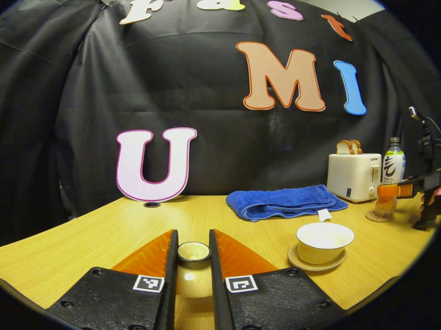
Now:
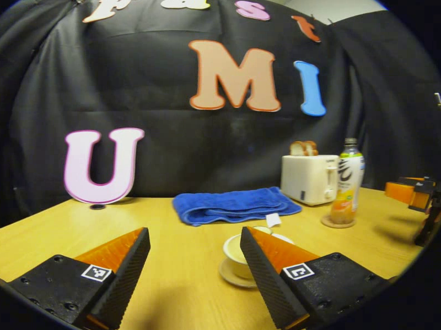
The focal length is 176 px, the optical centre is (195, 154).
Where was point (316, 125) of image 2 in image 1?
[359, 124]
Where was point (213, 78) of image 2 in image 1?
[262, 79]
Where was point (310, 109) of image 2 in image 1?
[352, 108]
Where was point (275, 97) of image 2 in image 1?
[320, 97]
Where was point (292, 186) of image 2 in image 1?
[339, 184]
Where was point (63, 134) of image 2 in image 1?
[114, 134]
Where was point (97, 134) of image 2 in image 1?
[149, 134]
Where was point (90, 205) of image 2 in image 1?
[144, 204]
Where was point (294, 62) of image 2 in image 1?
[334, 62]
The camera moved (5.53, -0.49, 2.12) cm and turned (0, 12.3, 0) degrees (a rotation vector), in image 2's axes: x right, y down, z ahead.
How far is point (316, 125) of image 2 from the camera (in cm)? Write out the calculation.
Match in image 1: (359, 124)
Lens distortion: too large to triangulate
Depth: about 66.4 cm
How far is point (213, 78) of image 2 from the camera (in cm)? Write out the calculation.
Match in image 1: (262, 79)
Lens distortion: too large to triangulate
Depth: about 55.7 cm
